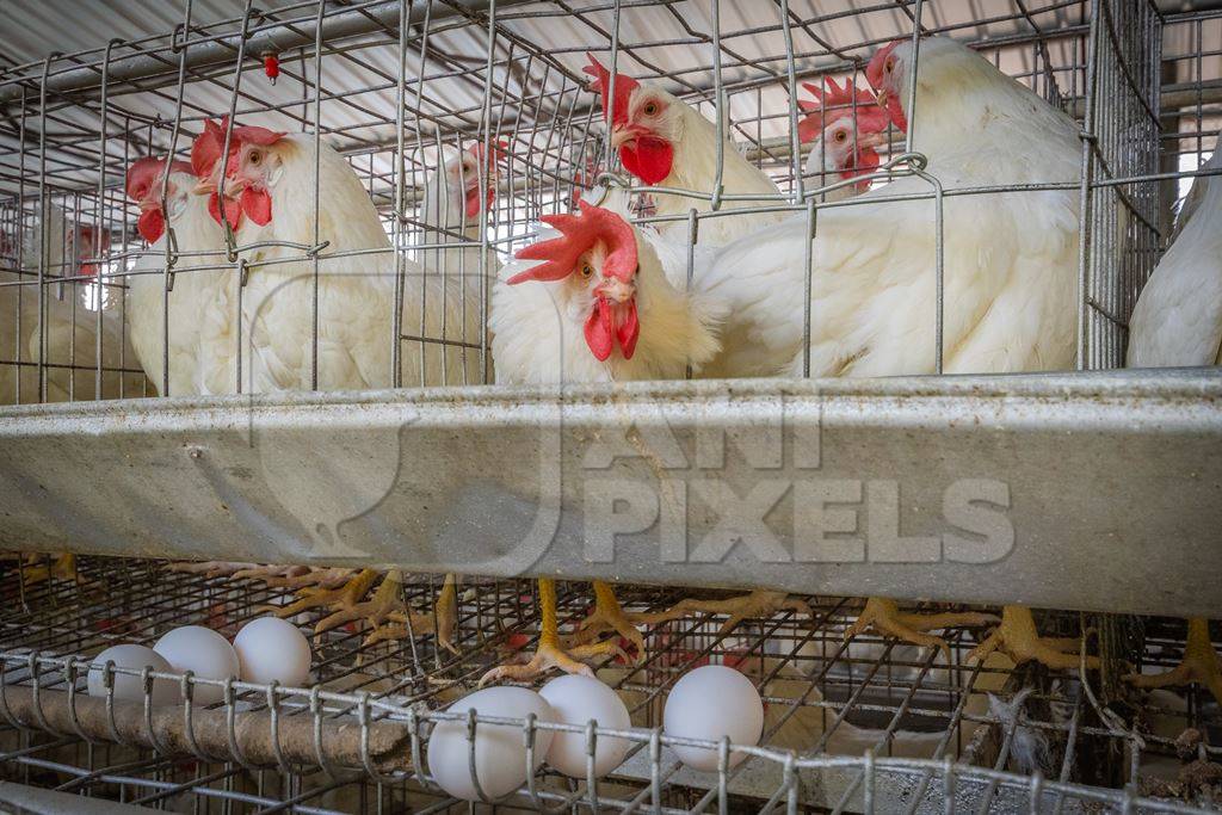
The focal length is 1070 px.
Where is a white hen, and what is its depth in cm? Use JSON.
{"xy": [593, 343], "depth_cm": 58.6}
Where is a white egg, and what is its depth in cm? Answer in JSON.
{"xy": [489, 745], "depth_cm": 47.8}
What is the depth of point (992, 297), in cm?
59.8
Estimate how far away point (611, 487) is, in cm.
47.2
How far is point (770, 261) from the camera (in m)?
0.625
